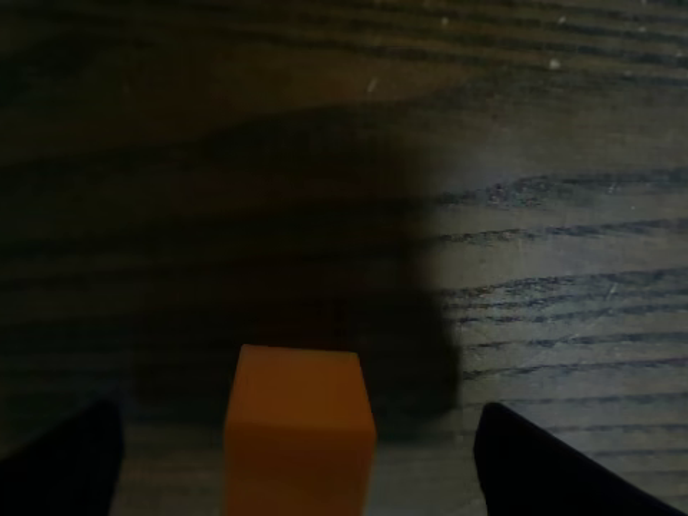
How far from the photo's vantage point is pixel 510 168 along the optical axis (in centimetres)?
9.4

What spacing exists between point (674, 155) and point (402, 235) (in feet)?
0.177

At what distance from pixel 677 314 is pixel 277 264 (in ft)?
0.286

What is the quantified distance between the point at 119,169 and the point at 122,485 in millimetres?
77

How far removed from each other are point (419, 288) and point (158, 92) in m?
0.064

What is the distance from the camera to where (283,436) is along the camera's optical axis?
73 mm

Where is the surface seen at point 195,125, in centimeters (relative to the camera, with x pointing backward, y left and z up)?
(-8.5, 2.8, 2.5)

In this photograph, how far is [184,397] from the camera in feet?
0.335

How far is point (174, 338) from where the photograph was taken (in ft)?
0.320

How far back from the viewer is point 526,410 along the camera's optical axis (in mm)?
112

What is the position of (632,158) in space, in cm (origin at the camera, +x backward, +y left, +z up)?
(-9.6, -5.5, 1.9)

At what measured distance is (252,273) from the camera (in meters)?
0.095

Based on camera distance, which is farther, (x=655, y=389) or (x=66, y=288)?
(x=655, y=389)

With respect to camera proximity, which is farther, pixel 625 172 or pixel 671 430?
pixel 671 430

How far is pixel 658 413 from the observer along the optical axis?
11.6 centimetres

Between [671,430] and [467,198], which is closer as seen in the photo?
[467,198]

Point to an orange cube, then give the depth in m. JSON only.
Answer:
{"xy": [298, 422], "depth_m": 0.074}

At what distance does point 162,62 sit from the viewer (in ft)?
0.264
